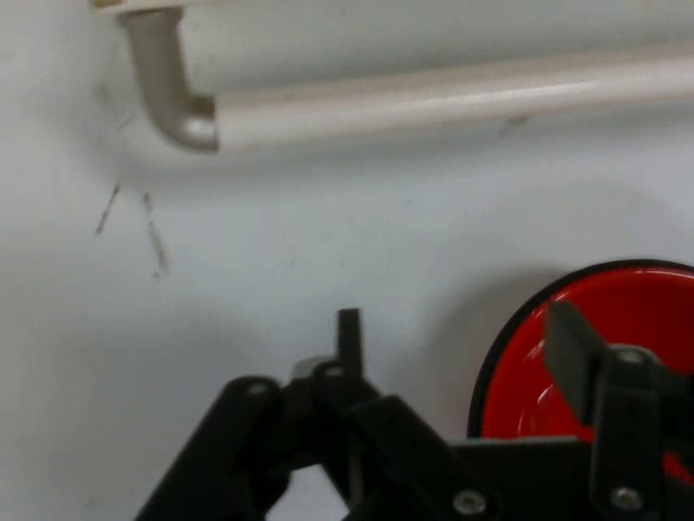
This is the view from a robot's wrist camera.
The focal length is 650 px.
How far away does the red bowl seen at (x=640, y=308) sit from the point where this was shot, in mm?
Approximately 249mm.
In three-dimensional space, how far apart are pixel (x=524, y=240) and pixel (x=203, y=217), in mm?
approx 135mm
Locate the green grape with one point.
This image doesn't seem to have a green grape in it.
